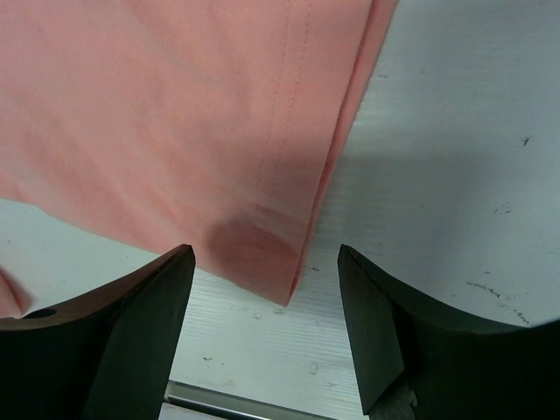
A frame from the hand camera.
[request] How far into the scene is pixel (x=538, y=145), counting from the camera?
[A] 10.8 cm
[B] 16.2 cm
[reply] [A]
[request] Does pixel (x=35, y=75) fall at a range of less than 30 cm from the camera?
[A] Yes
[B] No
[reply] [A]
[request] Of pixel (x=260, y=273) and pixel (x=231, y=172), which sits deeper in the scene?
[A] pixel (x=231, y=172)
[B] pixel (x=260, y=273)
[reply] [B]
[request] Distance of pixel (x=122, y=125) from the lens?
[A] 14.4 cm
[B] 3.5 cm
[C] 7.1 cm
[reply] [A]
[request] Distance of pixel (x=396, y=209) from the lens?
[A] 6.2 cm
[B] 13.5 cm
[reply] [B]
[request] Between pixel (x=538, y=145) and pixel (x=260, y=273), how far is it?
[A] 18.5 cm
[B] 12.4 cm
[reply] [B]
